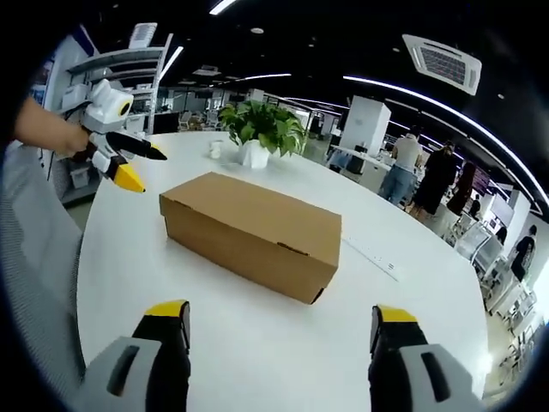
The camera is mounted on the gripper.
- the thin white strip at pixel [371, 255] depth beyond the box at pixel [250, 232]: 175 mm
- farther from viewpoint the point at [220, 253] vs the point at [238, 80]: the point at [238, 80]
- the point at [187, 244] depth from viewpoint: 288 mm
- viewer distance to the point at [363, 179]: 2930 mm
